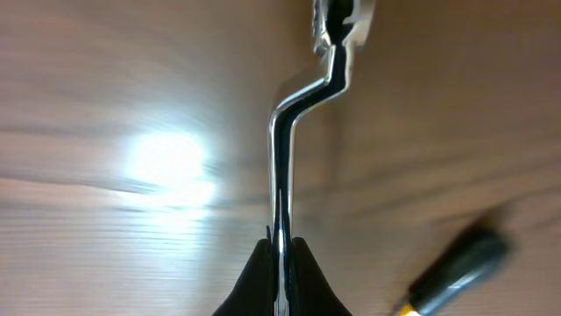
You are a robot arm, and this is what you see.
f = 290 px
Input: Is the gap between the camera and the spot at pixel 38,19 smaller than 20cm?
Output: Yes
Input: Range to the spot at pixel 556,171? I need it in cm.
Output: 16.0cm
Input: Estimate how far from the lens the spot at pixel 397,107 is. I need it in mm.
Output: 139mm
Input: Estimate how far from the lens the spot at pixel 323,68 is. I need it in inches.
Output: 5.1in
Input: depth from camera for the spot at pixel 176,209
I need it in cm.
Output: 16.4cm
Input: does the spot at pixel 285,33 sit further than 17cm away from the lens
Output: No
